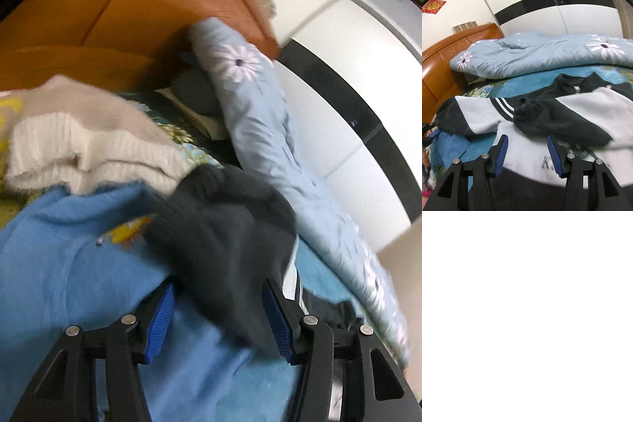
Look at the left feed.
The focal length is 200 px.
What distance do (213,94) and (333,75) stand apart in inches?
56.56

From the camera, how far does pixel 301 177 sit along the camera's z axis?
67.6 cm

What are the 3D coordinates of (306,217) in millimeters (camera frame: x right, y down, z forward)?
(259, 15, 501)

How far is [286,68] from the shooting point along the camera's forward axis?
4.111ft

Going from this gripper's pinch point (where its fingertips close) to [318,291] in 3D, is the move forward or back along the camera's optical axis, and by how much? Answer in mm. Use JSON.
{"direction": "forward", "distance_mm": 291}

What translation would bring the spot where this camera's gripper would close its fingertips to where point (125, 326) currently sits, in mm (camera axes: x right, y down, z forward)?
(-38, 0, -62)

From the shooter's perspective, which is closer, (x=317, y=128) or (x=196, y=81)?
(x=196, y=81)

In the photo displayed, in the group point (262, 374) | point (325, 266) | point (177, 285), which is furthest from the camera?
point (325, 266)

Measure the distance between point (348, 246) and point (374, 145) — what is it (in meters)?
1.236

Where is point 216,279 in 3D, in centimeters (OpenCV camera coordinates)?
(0.3, 3.8, 10.9)

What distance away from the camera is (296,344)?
0.193 feet

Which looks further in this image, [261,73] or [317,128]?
[317,128]

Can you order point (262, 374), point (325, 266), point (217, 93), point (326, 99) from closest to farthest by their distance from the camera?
point (262, 374), point (217, 93), point (325, 266), point (326, 99)

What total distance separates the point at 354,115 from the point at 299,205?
1381 millimetres

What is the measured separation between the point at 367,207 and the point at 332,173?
48.6cm

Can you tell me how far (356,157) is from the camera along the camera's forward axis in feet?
4.303

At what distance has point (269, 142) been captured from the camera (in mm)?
475

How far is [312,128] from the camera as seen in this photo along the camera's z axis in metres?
1.378

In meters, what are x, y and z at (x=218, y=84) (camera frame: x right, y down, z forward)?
(0.015, -0.294, 0.397)

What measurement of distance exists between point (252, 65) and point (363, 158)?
57.04 inches

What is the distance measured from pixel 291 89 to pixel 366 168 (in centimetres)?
91.4

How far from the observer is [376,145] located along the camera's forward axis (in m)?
1.186

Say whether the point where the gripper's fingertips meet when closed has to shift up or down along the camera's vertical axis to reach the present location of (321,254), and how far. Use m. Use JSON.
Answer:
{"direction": "down", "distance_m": 0.075}

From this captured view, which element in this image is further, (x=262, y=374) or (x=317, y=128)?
(x=317, y=128)

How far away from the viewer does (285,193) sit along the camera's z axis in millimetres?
487

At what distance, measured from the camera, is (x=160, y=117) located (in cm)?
46.5

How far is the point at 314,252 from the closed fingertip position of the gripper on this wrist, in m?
0.479
